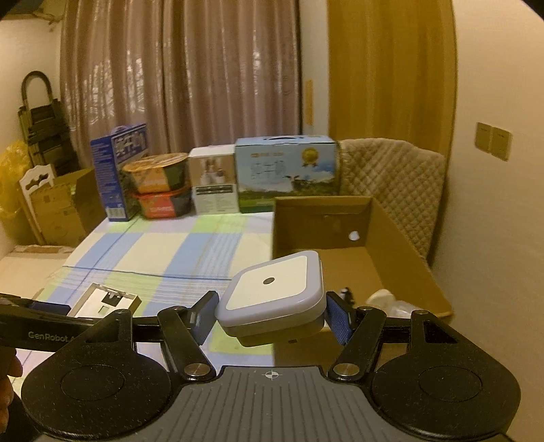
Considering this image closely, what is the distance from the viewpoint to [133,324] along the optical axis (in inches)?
3.09

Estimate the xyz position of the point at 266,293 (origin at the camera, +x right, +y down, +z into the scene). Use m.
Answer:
(-0.003, 0.029, 0.126)

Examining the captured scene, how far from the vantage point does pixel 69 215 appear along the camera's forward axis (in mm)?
1053

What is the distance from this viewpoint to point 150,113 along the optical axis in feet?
4.78

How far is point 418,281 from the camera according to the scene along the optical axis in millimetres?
318

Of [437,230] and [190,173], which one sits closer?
[190,173]

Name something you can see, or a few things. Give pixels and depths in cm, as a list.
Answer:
- cardboard box [401, 252]: 38.0 cm
- square night light [272, 295]: 12.2 cm

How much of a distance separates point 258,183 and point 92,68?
1751 millimetres

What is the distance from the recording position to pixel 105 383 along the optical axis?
0.143 ft

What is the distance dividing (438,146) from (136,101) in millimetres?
1787

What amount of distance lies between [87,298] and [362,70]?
88.5 centimetres

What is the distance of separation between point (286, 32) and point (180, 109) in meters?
0.84

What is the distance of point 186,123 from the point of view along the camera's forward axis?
1487mm

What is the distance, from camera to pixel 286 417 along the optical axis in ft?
0.14

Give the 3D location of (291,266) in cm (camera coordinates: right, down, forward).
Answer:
(1.1, 1.7, 14.4)

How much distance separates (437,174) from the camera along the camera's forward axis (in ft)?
2.46

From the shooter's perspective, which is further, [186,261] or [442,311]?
[186,261]

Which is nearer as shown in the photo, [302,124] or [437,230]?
[437,230]
